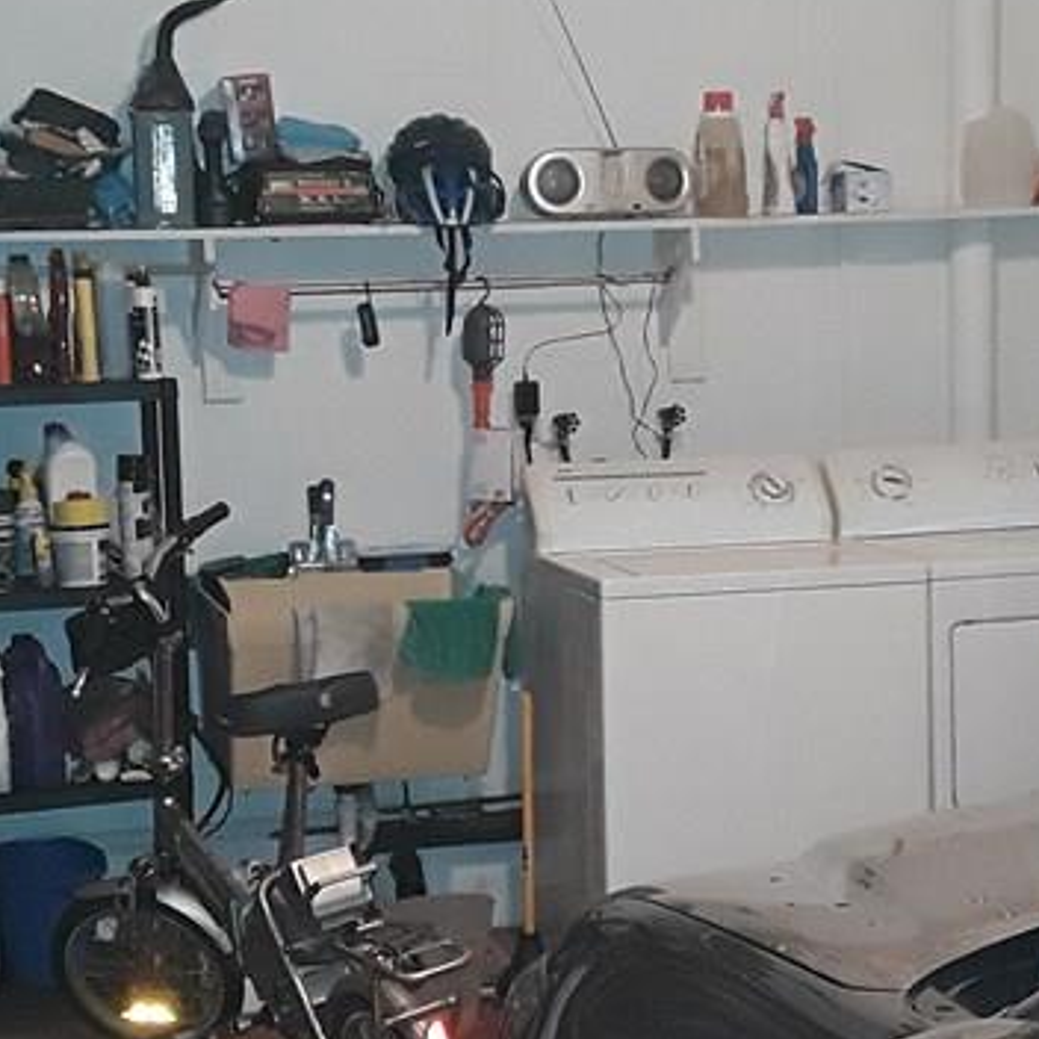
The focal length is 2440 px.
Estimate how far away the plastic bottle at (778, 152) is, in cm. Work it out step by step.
Opposite edges: (777, 89), (776, 216)
Real size ≈ 27.7 cm
Size in the image = √((777 − 776)² + (216 − 89)²) = 127 px
Distance from the camera = focal length × real size / size in the image = 2440 × 27.7 / 127 = 532.2 cm
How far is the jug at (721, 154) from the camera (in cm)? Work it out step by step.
Opposite edges: (717, 90), (722, 219)
Real size ≈ 28.1 cm
Size in the image = √((722 − 717)² + (219 − 90)²) = 129 px
Distance from the camera = focal length × real size / size in the image = 2440 × 28.1 / 129 = 531.5 cm
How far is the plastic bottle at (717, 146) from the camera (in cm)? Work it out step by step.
Opposite edges: (713, 89), (723, 219)
Real size ≈ 28.2 cm
Size in the image = √((723 − 713)² + (219 − 89)²) = 130 px
Distance from the camera = focal length × real size / size in the image = 2440 × 28.2 / 130 = 529.3 cm
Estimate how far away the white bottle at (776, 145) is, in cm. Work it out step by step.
Opposite edges: (777, 89), (776, 216)
Real size ≈ 27.7 cm
Size in the image = √((777 − 776)² + (216 − 89)²) = 127 px
Distance from the camera = focal length × real size / size in the image = 2440 × 27.7 / 127 = 532.2 cm
